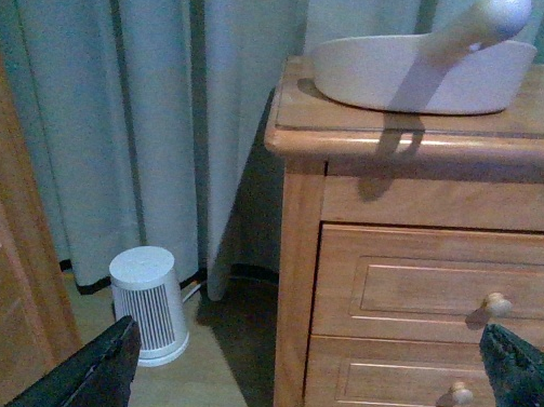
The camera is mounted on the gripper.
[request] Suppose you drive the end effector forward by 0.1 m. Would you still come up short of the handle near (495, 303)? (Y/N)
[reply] Y.
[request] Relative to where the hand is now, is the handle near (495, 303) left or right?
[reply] right
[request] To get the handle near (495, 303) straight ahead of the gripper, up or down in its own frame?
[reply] Down.
